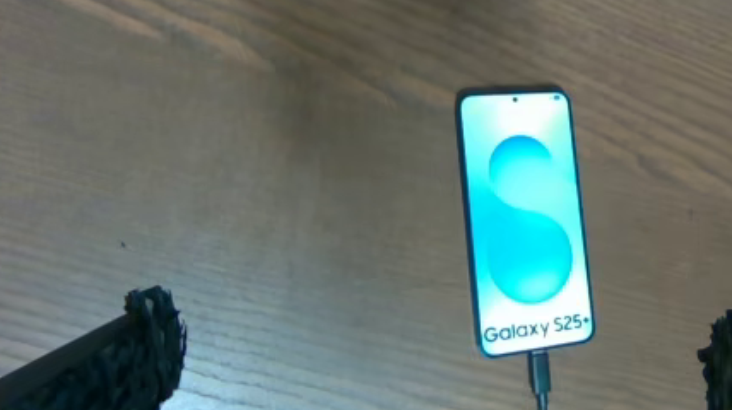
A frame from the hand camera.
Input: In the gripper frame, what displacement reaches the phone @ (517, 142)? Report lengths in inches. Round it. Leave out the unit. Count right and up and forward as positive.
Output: +2, -3, +9
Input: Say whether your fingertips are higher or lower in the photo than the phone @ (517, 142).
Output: lower
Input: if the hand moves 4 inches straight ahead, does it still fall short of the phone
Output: yep
